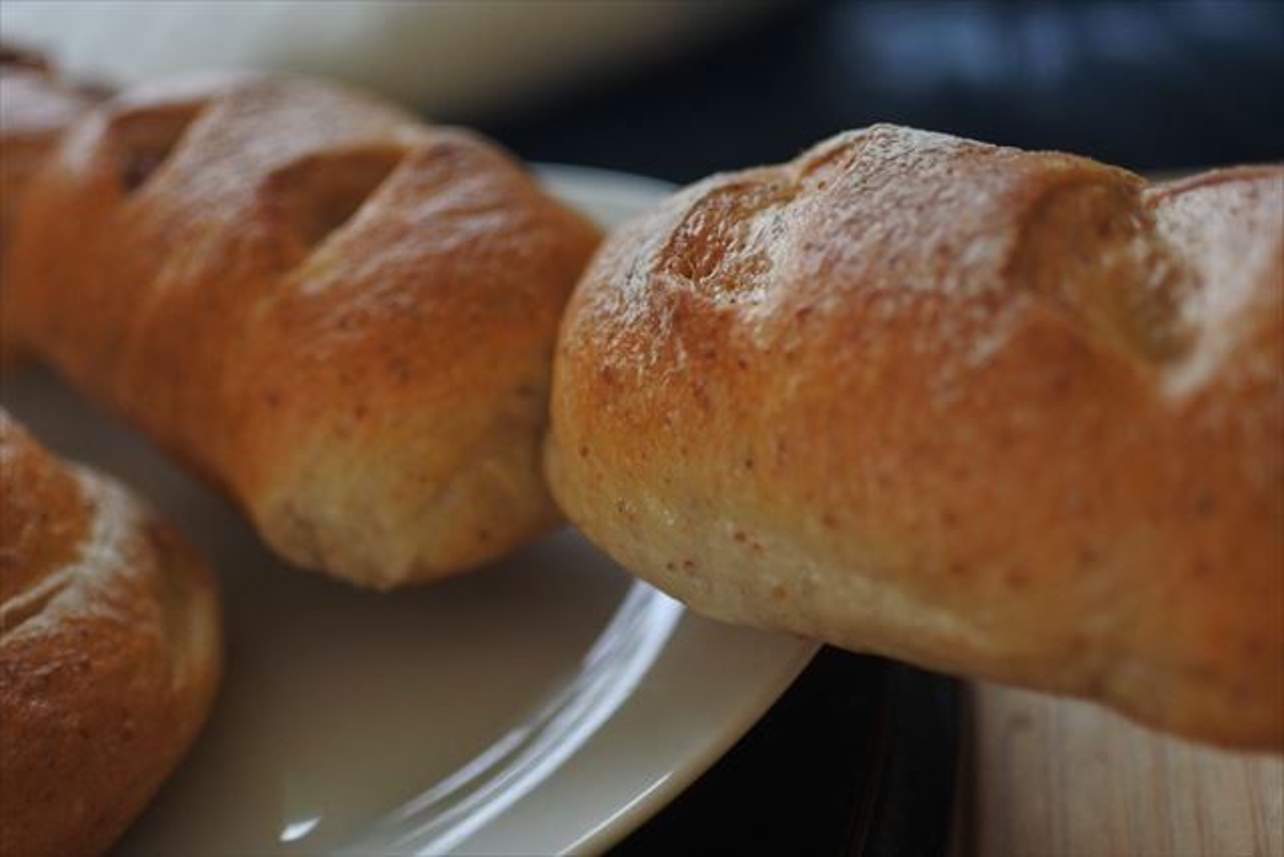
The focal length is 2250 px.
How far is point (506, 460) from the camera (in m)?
0.340
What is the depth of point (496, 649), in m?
0.349
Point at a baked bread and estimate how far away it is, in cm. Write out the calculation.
Pixel: (311, 314)
Edge pixels: (59, 153), (556, 514)
Apparent span = √((556 - 59)² + (514 - 153)²) = 614 px
Real span ≈ 9.5 cm
Depth = focal length × real span / apparent span = 2250 × 9.5 / 614 = 34.8 cm
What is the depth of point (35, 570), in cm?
32.6
